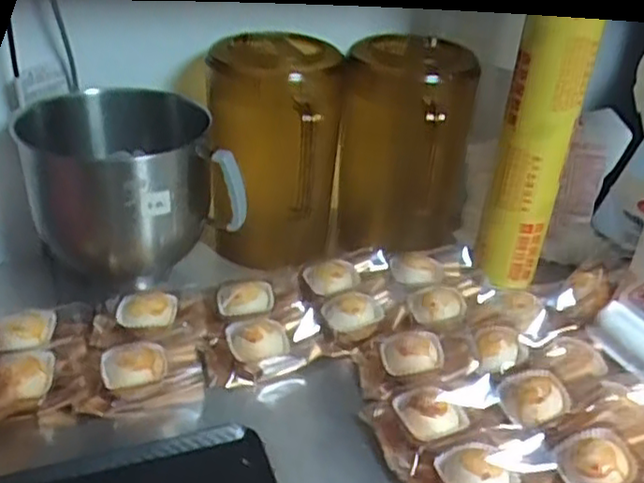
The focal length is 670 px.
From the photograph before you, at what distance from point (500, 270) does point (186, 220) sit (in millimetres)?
516

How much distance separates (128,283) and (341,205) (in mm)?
356

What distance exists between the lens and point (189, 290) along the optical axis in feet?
2.87

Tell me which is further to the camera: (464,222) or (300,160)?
(464,222)

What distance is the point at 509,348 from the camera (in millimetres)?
772

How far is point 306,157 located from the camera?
886 millimetres

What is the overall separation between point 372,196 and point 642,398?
1.540ft

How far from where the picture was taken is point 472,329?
0.82 m

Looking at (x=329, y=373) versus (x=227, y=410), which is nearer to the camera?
(x=227, y=410)

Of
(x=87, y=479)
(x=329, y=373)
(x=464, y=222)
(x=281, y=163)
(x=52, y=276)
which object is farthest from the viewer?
(x=464, y=222)

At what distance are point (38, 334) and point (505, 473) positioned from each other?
1.732 feet

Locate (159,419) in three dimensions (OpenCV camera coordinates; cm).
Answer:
(-17.6, 19.4, 73.1)

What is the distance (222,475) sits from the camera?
0.64 meters

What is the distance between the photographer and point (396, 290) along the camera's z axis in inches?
34.72

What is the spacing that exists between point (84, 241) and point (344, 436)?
40.8 centimetres

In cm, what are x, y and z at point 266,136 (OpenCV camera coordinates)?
(-7.6, -14.4, 92.0)

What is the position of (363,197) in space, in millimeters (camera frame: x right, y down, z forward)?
(64, -69, 1038)

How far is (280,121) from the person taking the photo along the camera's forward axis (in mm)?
885

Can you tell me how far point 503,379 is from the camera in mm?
747

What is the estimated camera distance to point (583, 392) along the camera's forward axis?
0.71 m

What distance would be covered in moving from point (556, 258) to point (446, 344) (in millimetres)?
354

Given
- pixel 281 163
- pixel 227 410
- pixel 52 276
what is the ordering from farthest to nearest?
pixel 52 276 → pixel 281 163 → pixel 227 410
